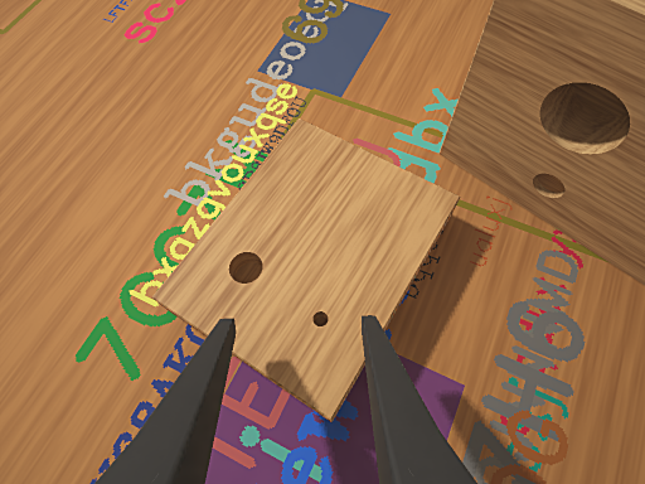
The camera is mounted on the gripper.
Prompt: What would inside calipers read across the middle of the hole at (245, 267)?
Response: 13 millimetres

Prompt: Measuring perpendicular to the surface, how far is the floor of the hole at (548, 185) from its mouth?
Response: 4 millimetres

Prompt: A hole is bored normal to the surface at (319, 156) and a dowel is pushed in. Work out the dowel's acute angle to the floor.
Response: 90 degrees

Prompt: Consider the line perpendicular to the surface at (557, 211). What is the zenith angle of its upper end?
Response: 90 degrees

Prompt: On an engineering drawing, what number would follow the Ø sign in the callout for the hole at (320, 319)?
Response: 6 millimetres

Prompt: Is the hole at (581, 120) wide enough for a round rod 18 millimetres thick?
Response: yes

